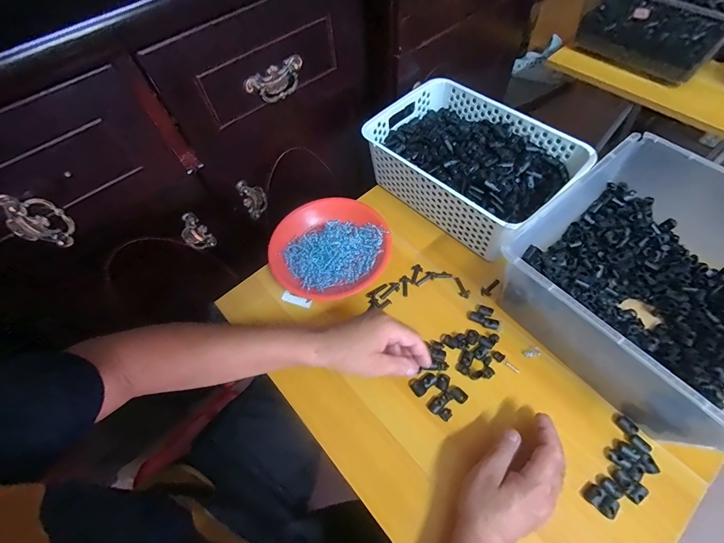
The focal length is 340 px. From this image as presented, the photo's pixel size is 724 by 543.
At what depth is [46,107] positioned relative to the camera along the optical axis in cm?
35.3

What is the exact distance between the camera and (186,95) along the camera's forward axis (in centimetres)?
43.4

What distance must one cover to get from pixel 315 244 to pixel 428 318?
0.681ft

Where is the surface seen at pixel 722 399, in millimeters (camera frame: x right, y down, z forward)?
(405, 145, 385)

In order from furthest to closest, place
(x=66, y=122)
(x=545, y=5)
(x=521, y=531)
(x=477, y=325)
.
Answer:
1. (x=545, y=5)
2. (x=477, y=325)
3. (x=66, y=122)
4. (x=521, y=531)

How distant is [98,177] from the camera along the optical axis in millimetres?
419

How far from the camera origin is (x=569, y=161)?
0.522 metres

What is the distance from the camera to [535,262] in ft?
1.511

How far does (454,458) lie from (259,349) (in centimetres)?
26.4

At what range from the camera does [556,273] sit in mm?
459

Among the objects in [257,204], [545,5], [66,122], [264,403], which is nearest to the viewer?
[66,122]

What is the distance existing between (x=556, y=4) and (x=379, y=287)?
172.7 cm

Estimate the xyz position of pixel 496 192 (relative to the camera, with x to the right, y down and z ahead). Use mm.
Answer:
(199, -117, 507)

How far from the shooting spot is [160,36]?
14.52 inches

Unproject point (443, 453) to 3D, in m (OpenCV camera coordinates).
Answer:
(0.099, 0.220, 0.414)

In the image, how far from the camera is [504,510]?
32.7cm

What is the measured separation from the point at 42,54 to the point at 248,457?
524 millimetres

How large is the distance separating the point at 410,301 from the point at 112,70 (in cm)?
45.5

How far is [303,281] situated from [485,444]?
32.8cm

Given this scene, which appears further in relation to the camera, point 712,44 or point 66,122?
point 712,44

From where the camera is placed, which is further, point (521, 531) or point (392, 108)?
point (392, 108)

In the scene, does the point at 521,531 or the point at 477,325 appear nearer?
the point at 521,531

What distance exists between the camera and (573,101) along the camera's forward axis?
145.6 centimetres
